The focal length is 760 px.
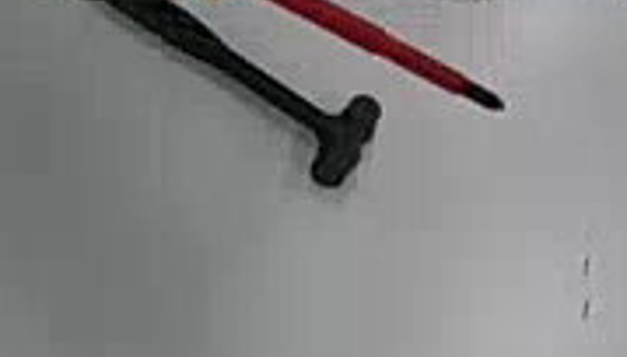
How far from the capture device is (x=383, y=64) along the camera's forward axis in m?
0.558

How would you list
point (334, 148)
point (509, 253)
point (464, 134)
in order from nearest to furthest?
1. point (334, 148)
2. point (509, 253)
3. point (464, 134)

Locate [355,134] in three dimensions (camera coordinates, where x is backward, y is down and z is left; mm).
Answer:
(-477, -27, -27)

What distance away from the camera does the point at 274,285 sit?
42.5 centimetres

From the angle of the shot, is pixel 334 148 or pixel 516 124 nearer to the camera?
pixel 334 148

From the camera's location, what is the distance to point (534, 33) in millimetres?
671

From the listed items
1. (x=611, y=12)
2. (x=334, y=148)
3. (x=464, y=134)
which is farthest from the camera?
(x=611, y=12)

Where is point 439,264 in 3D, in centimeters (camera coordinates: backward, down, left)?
(-48.2, 5.5, -8.1)

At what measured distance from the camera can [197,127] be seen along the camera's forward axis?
1.507 ft

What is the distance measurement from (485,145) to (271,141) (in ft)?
0.573

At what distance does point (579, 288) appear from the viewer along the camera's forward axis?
52.6cm

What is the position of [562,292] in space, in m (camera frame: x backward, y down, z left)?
(-0.516, 0.081, -0.175)

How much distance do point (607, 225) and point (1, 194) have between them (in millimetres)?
420

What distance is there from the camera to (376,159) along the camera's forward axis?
0.506 metres

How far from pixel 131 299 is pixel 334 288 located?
0.365 ft

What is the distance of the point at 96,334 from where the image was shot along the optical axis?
0.373 m

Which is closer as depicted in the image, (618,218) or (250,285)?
(250,285)

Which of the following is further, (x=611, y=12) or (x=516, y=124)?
(x=611, y=12)

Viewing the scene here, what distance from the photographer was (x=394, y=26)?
1.924ft

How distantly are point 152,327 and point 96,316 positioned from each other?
25mm

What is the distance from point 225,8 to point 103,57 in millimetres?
96

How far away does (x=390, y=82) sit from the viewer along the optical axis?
0.552m

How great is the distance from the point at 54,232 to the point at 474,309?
0.244 metres
